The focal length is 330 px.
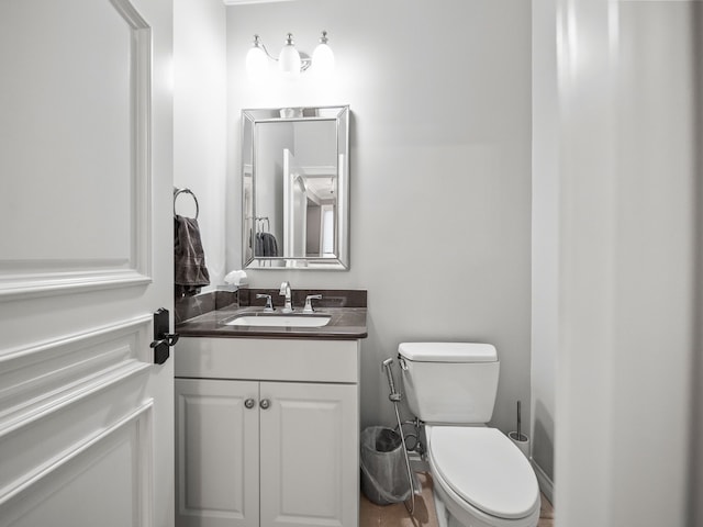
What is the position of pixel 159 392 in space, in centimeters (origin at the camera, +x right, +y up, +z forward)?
(-49, -33, 85)

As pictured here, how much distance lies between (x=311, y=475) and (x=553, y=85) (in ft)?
6.31

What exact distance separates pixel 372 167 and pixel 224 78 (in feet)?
3.06

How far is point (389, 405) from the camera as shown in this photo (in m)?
1.72

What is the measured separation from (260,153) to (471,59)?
119 cm

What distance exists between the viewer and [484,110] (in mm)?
1677

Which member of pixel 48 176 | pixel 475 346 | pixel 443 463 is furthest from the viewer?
pixel 475 346

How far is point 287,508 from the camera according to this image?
1199 millimetres

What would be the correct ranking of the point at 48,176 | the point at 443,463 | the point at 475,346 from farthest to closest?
1. the point at 475,346
2. the point at 443,463
3. the point at 48,176

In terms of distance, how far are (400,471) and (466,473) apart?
1.64ft

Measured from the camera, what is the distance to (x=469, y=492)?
993 mm

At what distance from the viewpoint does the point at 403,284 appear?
5.65 feet

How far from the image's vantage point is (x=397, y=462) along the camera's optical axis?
1.47 meters

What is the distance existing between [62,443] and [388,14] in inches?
81.6

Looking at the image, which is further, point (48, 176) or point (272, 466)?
point (272, 466)

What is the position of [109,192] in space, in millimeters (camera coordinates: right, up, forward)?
(-504, 147, 689)

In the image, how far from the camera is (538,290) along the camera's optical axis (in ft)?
5.25

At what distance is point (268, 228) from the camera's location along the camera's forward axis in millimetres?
1777

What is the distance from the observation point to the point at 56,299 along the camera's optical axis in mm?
562

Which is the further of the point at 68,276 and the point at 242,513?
the point at 242,513

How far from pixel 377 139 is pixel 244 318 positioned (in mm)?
1122

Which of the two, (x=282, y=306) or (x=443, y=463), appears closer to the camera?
(x=443, y=463)

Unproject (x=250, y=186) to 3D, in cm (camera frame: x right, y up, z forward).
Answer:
(-54, 42, 179)
